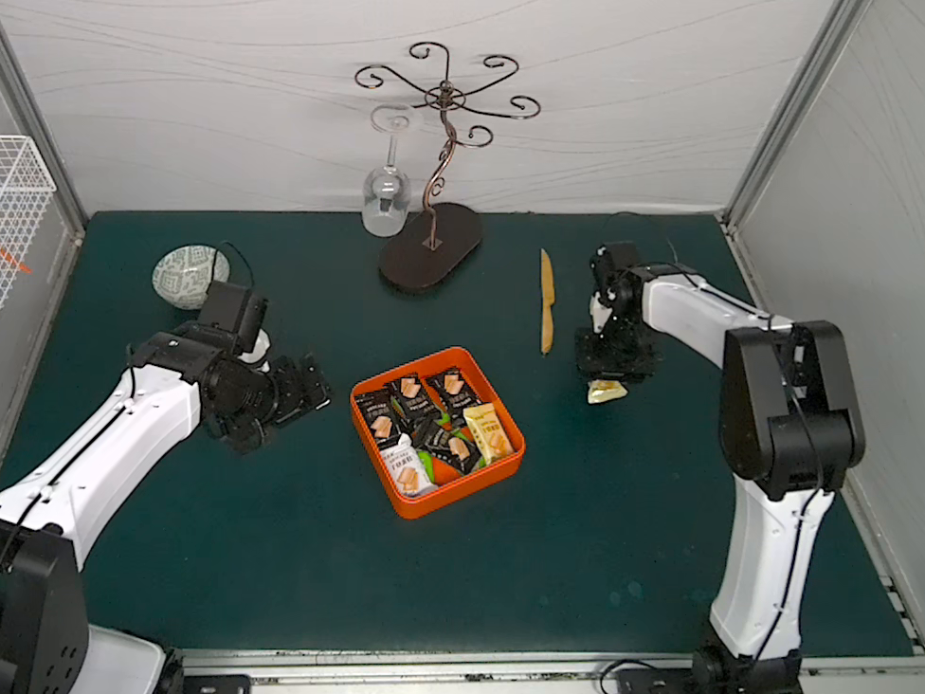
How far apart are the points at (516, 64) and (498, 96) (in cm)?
6.3
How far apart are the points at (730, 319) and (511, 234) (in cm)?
62.2
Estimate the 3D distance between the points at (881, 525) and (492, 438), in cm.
53.9
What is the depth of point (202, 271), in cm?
113.8
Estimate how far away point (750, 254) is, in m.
1.245
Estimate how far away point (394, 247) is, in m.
1.175
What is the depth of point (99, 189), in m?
1.214
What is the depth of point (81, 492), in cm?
47.2
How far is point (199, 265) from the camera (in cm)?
113.7
